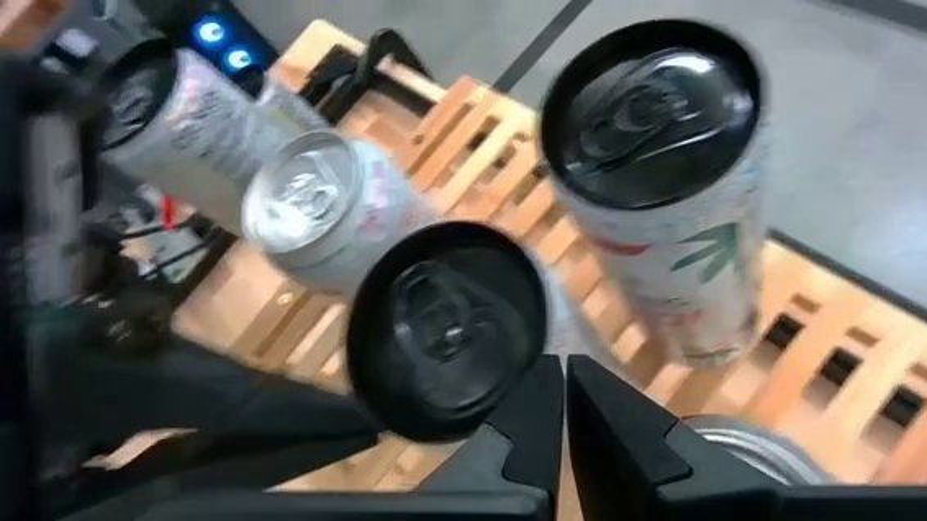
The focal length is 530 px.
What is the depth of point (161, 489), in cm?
12.8
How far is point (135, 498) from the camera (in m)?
0.125
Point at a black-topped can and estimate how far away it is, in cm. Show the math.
Position in the image: (446, 330)
Endpoints: (348, 372), (558, 283)
Apparent size = √((558 - 348)² + (372 - 283)²) = 228 px
True size ≈ 5.4 cm
Depth = focal length × true size / apparent size = 530 × 5.4 / 228 = 12.6 cm
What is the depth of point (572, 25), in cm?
170.2
